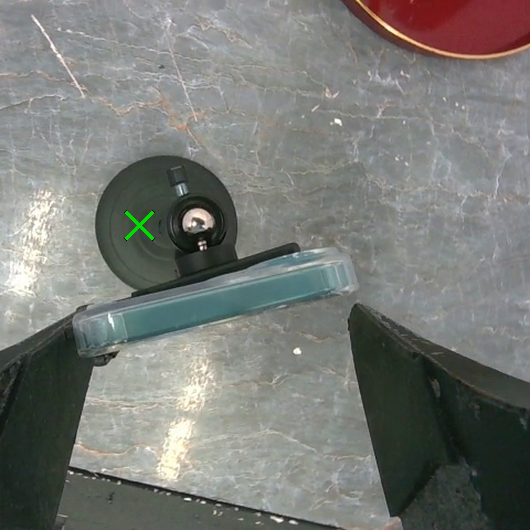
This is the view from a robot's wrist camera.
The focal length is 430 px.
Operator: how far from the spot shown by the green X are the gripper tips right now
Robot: The gap is 8.1 inches.
